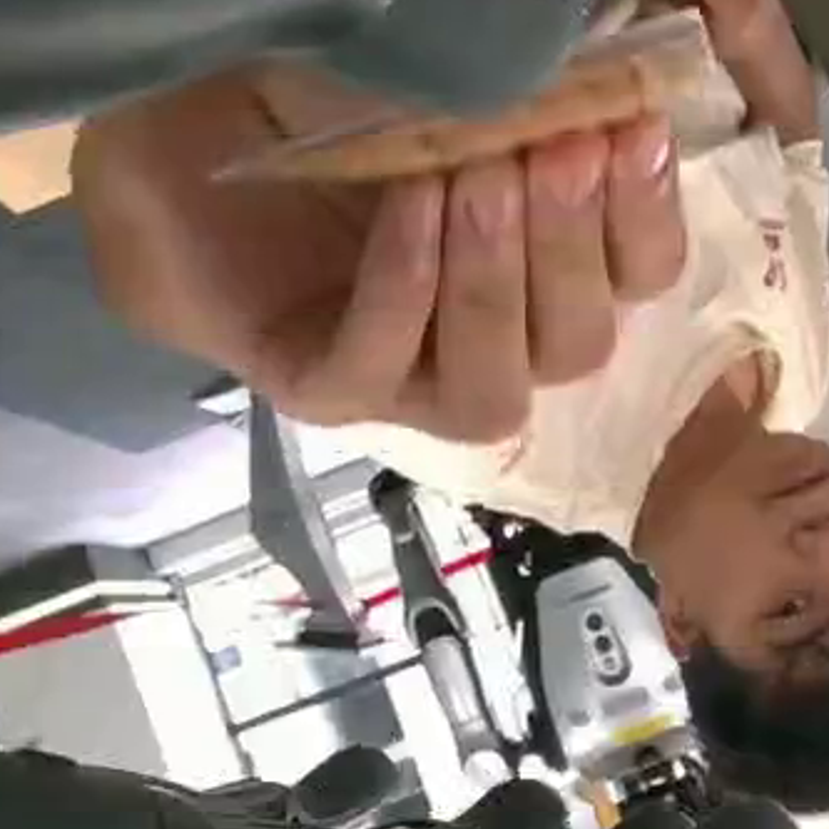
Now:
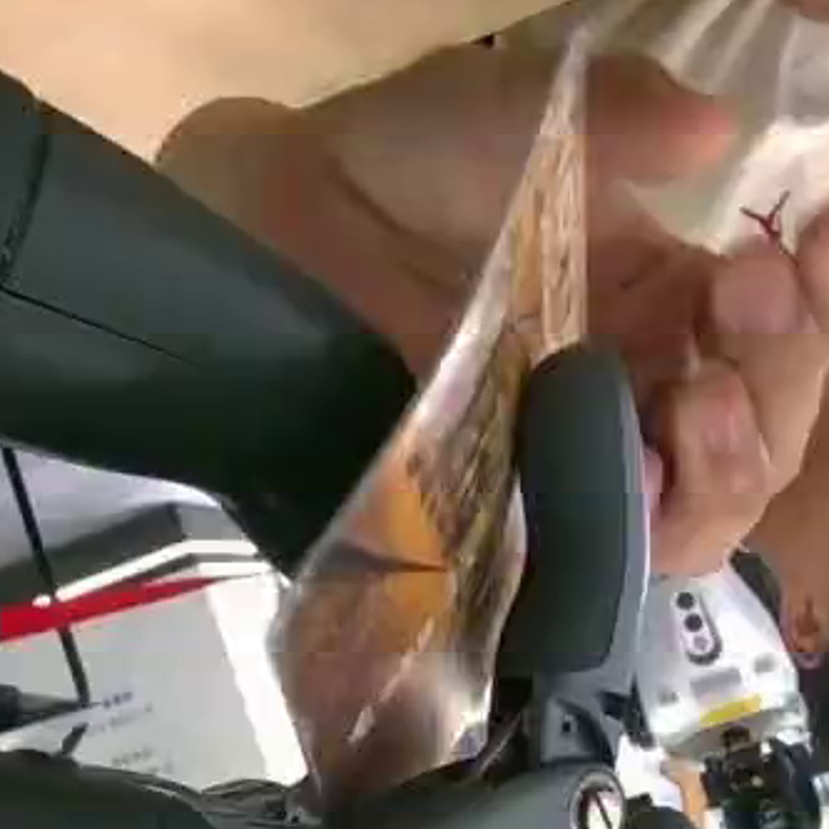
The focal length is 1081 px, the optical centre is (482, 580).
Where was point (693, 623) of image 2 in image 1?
[602, 645]
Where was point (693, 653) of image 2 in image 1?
[603, 674]
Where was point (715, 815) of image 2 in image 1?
out of view
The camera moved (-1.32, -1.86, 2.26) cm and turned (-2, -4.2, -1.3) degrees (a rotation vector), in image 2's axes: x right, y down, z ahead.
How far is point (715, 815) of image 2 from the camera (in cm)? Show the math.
Same point in image 1: out of view, so can't triangulate
Depth ≈ 198.9 cm
